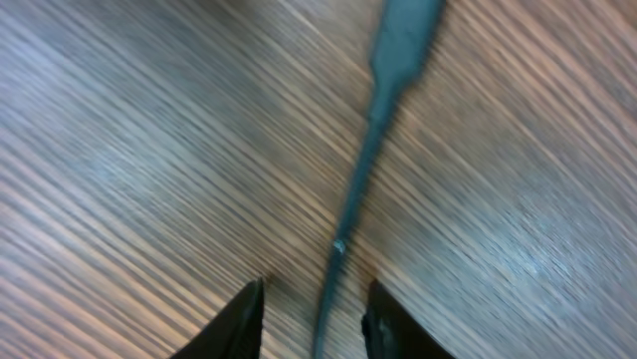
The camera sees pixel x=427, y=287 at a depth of 0.092 m.
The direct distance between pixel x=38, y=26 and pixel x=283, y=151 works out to 0.069 m.
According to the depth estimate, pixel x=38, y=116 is 0.089 m from the camera.
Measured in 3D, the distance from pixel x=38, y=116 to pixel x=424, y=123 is 0.104 m.
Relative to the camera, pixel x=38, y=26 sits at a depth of 0.081 m.
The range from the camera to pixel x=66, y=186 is 0.095 m.
